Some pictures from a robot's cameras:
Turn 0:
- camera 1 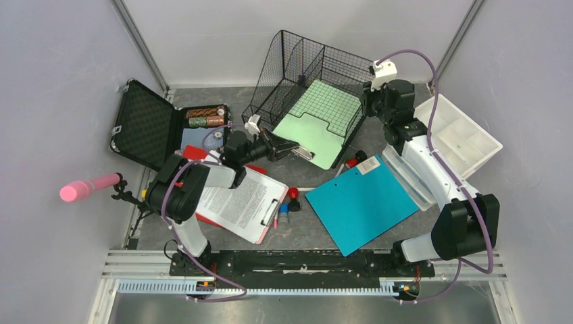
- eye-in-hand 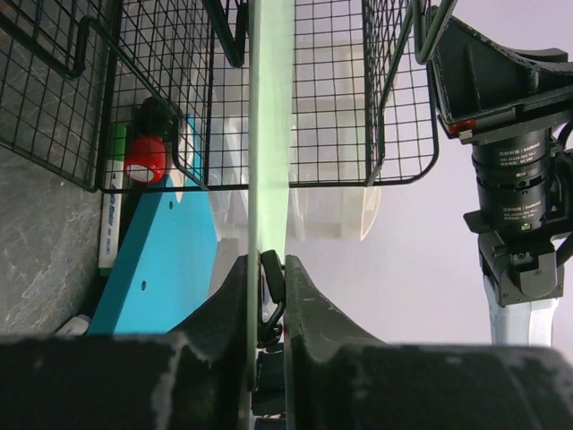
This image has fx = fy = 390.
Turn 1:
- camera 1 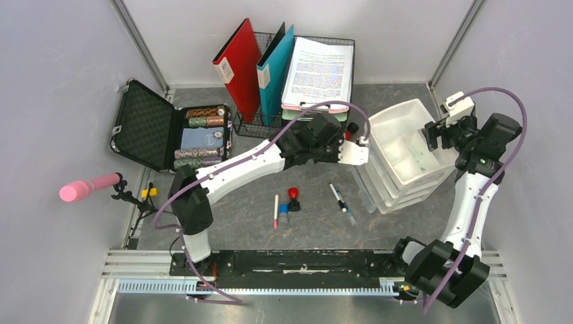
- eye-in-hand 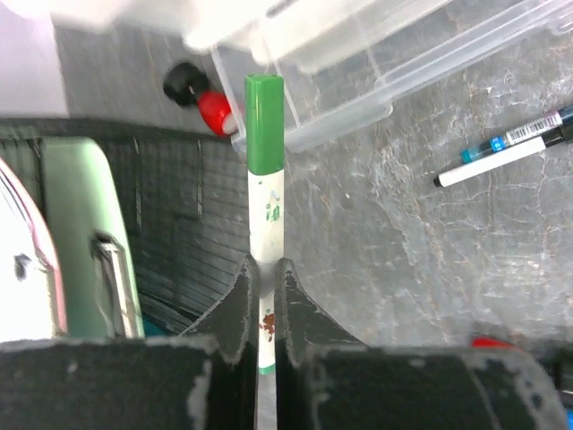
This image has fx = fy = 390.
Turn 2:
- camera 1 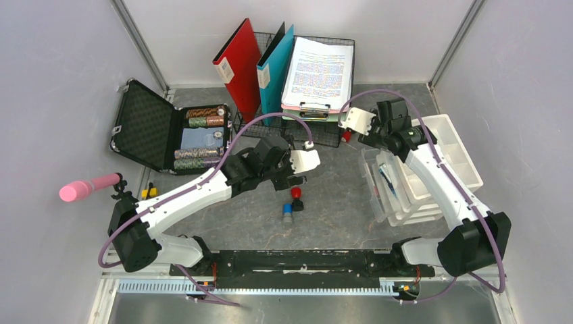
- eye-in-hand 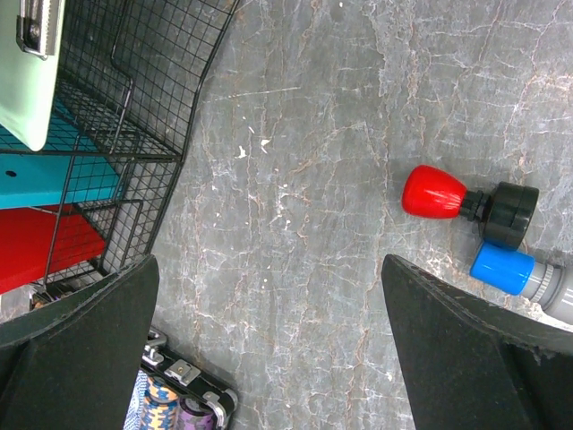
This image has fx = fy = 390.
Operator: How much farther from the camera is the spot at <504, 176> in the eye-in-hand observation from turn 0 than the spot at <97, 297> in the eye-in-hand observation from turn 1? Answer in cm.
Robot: 8.1
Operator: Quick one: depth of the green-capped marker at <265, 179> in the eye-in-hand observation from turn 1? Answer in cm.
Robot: 11.8
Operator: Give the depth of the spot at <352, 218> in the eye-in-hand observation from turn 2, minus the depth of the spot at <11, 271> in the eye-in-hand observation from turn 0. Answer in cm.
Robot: 10.0
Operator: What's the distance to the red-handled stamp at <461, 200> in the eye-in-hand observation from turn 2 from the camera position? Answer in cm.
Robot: 25.1
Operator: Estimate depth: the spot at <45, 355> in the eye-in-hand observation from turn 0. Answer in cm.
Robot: 3.3
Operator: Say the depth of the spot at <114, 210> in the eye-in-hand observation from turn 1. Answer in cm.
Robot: 22.8
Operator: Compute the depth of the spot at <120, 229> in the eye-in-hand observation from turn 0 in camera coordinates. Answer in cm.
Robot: 31.1
